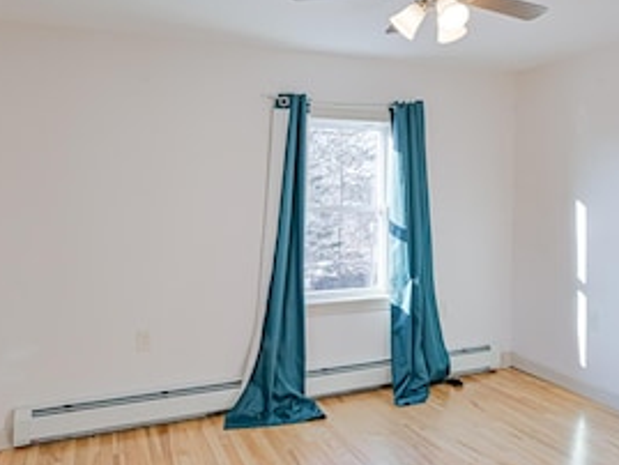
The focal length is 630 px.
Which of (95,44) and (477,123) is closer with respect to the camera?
(95,44)

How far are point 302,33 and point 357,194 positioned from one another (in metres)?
1.27

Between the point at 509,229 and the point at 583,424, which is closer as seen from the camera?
the point at 583,424

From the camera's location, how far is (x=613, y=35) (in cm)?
347

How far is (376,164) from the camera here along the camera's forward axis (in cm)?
444

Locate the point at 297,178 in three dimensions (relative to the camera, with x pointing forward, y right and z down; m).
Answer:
(3.95, -0.05, -0.35)

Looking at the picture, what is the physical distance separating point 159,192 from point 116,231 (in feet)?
1.08

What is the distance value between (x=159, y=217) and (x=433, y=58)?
2.08 meters

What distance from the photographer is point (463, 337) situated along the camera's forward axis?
4616 millimetres

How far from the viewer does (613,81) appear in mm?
3707

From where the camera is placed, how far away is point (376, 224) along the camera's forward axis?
176 inches

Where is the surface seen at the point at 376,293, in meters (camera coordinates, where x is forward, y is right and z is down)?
(4.40, 0.49, 0.42)

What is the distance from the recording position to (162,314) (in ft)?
12.6

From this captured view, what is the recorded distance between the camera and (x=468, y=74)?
4.51 meters

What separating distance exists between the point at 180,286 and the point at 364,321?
49.9 inches

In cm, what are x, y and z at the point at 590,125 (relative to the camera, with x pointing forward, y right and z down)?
(391, 185, -70)

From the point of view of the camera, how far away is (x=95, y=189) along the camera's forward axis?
3693mm

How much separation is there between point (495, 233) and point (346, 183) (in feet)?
4.13

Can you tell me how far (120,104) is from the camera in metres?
3.72

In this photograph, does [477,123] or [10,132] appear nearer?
[10,132]

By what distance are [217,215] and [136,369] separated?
1005 mm
